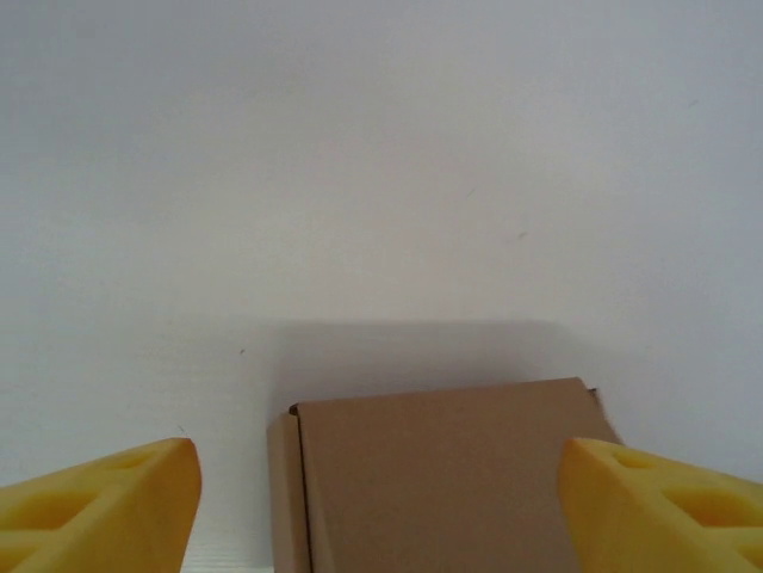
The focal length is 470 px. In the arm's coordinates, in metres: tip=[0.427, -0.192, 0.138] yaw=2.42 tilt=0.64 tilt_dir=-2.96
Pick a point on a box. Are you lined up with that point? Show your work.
Box: at (422, 482)
Going straight down, the gripper lands at: (271, 375)
Error right in the image: about 0.042 m
Error up in the image: about -0.032 m
Image right, in the arm's axes = (cos(yaw), sin(yaw)) = (cos(2.42), sin(2.42)) = (-0.751, 0.661)
Image up, in the arm's axes = (-sin(yaw), cos(yaw)) = (-0.661, -0.751)
Move = error right * image right + error up * image up = 0.042 * (-0.751, 0.661) + (-0.032) * (-0.661, -0.751) = (-0.010, 0.052) m
New position = tip + move = (0.427, -0.192) + (-0.010, 0.052) = (0.417, -0.140) m
Length of the move = sqrt((-0.010)^2 + 0.052^2) = 0.053 m
Lined up (within 0.02 m)? 0.053 >= 0.02, so no
